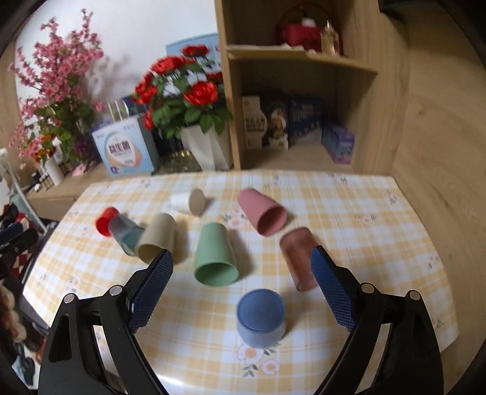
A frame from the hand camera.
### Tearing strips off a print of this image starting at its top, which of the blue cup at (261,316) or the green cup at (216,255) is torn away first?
The green cup

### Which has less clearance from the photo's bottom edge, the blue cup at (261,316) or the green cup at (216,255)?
The blue cup

